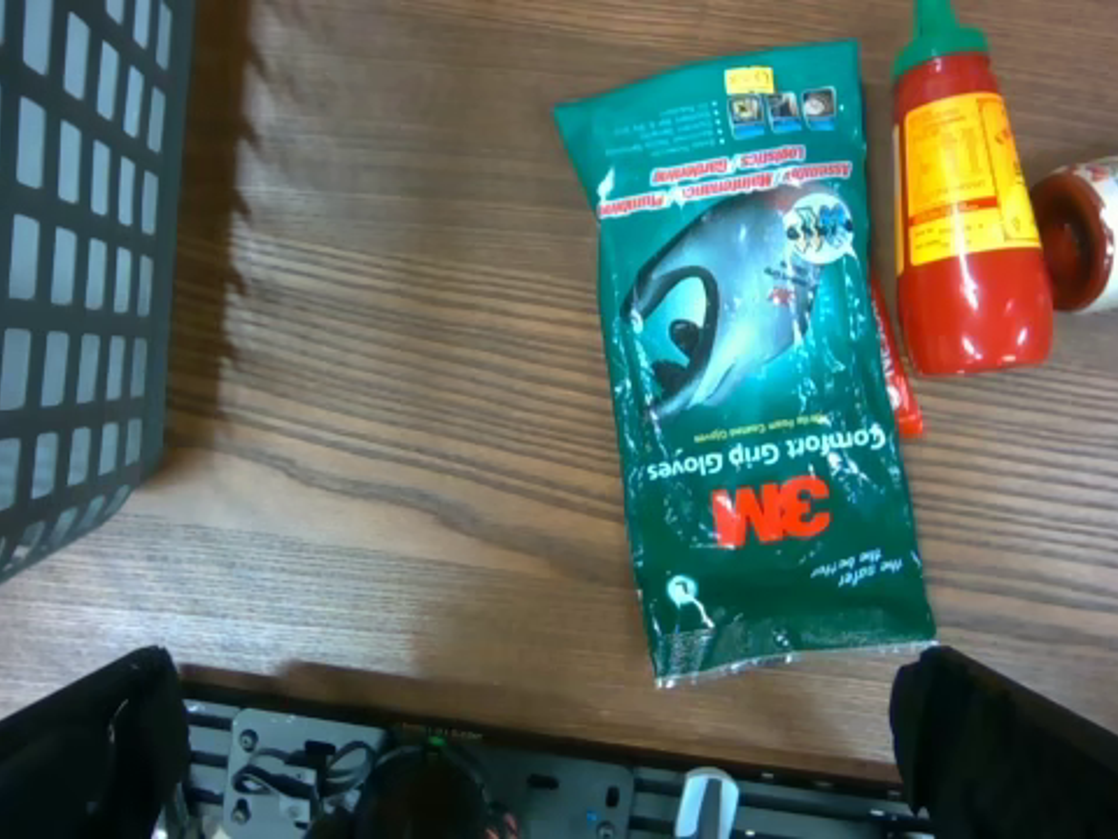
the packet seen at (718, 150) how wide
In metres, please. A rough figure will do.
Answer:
0.13 m.
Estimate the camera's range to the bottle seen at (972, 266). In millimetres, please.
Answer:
321 mm.
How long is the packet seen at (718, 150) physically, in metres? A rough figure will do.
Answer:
0.28 m.
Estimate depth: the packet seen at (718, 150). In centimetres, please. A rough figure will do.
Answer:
34 cm.
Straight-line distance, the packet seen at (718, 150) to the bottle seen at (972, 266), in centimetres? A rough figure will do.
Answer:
12 cm.
